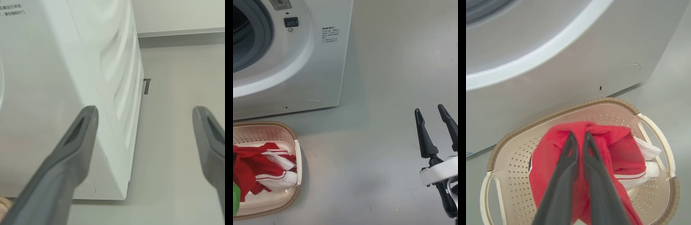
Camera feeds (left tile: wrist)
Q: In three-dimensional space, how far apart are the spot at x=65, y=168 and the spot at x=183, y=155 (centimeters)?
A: 50.5 centimeters
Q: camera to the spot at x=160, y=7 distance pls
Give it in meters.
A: 0.754 meters
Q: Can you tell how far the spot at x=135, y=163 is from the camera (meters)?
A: 0.557 meters
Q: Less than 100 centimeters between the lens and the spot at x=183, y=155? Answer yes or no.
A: yes
